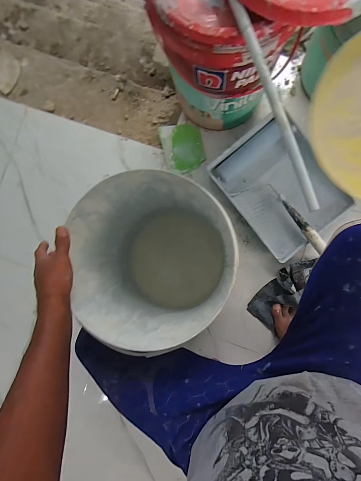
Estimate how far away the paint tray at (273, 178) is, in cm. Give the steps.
Opposite edges: (243, 135), (319, 230)
Actual size ~ 35.8 cm
Size in pixels = sqrt((319 - 243)**2 + (230 - 135)**2) = 122 px
Focal length ~ 260 px
Distance from the camera = focal length * actual size / size in pixels = 260 * 35.8 / 122 = 76.3 cm
